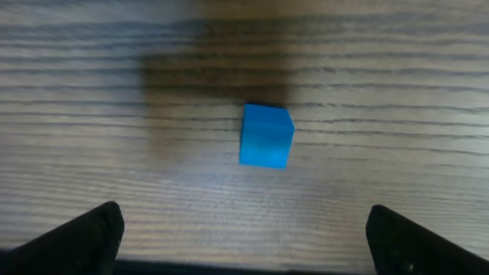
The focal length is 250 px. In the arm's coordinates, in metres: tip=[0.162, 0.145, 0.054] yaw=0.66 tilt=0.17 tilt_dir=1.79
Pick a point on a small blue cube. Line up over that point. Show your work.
Small blue cube: at (266, 147)
Where the gripper would land: (245, 157)
Error right in the picture ≈ 0.011 m
Error up in the picture ≈ 0.006 m
Picture right, in the arm's axes = (cos(yaw), sin(yaw)) = (cos(0.66), sin(0.66)) = (0.790, 0.613)
Picture up, in the arm's axes = (-sin(yaw), cos(yaw)) = (-0.613, 0.790)
Move = error right × picture right + error up × picture up = 0.011 × (0.790, 0.613) + 0.006 × (-0.613, 0.790) = (0.005, 0.011) m
Goal = tip + move = (0.162, 0.145) + (0.005, 0.011) = (0.167, 0.156) m
Distance to move = √(0.005² + 0.011²) = 0.012 m
Lined up before the move (within 0.02 m)? 0.012 < 0.02, so yes
